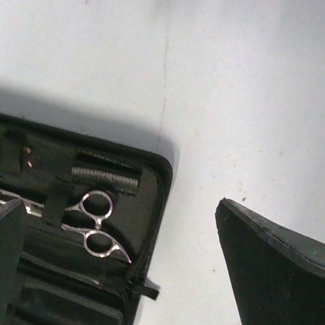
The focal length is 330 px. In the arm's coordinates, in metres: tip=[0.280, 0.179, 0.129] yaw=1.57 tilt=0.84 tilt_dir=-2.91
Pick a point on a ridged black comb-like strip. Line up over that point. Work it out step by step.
Ridged black comb-like strip: pixel (106, 174)
Going straight down, the gripper lands at: (156, 181)
Offset right in the picture: about -0.040 m
Offset up in the picture: about 0.005 m
Picture right, in the arm's axes = (cos(yaw), sin(yaw)) = (cos(1.57), sin(1.57)) = (0.001, 1.000)
Picture up, in the arm's axes = (-sin(yaw), cos(yaw)) = (-1.000, 0.001)
Move = offset right * picture right + offset up * picture up = -0.040 * (0.001, 1.000) + 0.005 * (-1.000, 0.001) = (-0.005, -0.040) m
Goal = tip + move = (0.280, 0.179) + (-0.005, -0.040) = (0.275, 0.139) m
Distance to move = sqrt((-0.005)^2 + (-0.040)^2) = 0.040 m
Lined up before moving (within 0.02 m)? 0.040 >= 0.02, so no
